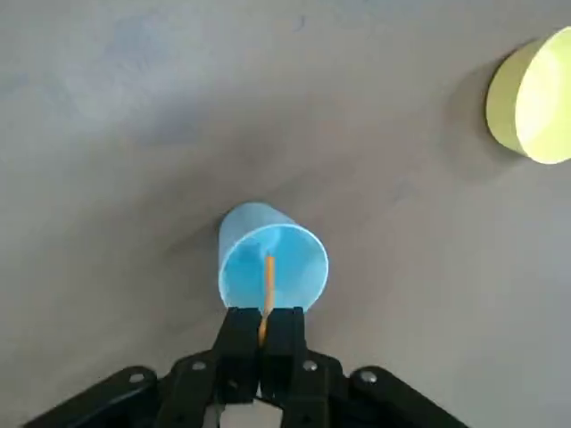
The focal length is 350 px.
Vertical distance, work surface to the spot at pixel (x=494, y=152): 0.0 cm.
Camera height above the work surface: 28.0 cm.
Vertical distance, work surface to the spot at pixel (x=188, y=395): 20.7 cm.
